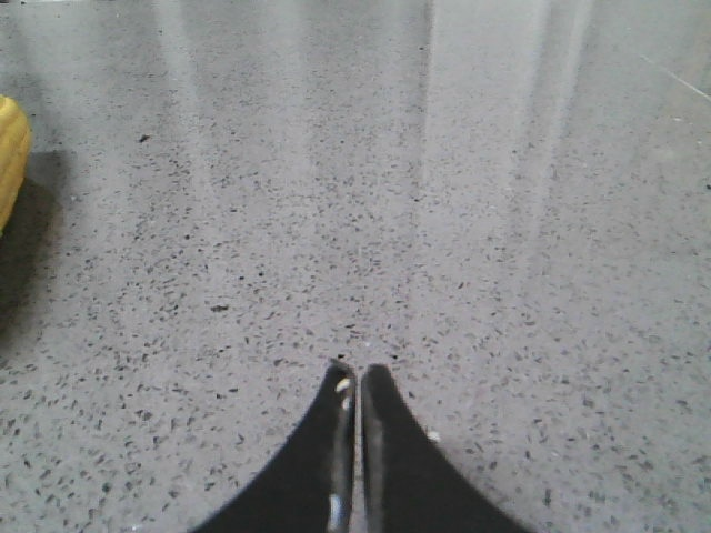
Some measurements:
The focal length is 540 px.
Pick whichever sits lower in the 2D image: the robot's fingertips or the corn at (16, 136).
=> the robot's fingertips
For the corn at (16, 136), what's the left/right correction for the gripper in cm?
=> left 14.7
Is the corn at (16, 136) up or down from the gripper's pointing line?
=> up
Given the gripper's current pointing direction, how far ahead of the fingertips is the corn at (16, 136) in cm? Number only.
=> 14.4
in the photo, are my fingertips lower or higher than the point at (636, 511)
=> higher
